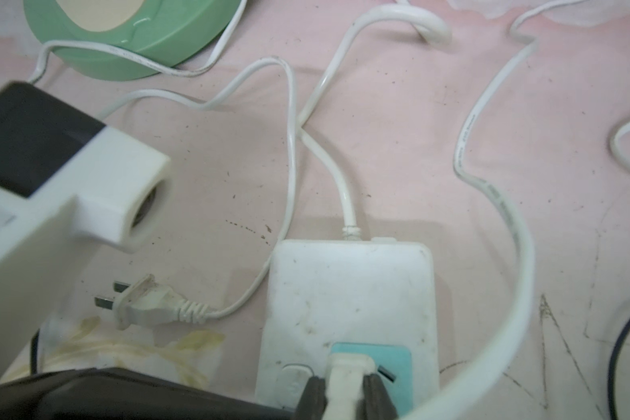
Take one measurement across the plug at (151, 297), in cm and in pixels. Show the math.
Real size ≈ 2.8 cm
Edges: (150, 274), (154, 325)
Apparent size = √((154 − 150)² + (325 − 274)²) = 51 px
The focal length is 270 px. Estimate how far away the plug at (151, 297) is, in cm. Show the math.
Depth = focal length × real size ÷ apparent size = 270 × 2.8 ÷ 51 = 14.8 cm
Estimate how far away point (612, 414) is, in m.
0.123
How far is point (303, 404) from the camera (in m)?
0.072
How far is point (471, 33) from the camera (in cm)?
19.4
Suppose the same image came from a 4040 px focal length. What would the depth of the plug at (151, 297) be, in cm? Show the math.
Depth = focal length × real size ÷ apparent size = 4040 × 2.8 ÷ 51 = 221.8 cm
